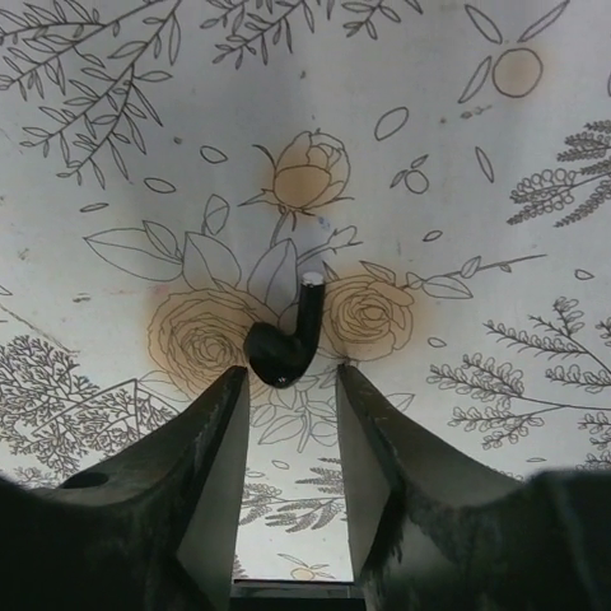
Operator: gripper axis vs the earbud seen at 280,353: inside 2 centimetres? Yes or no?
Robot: yes
